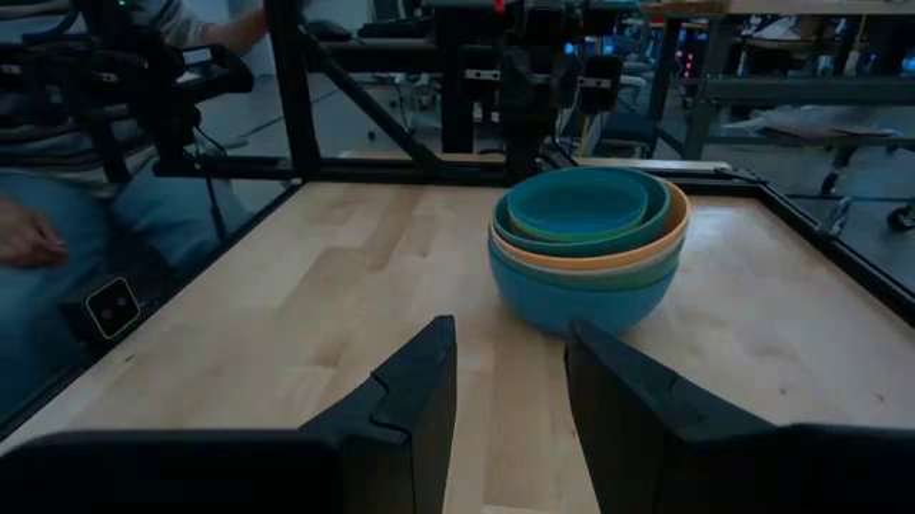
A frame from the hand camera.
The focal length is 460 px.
forward gap from the jaw tips along the approach axis to the yellow bowl at pixel <678, 219> - 10.3in.
left/right shift for the yellow bowl at pixel <678, 219> - 6.4in to the right.
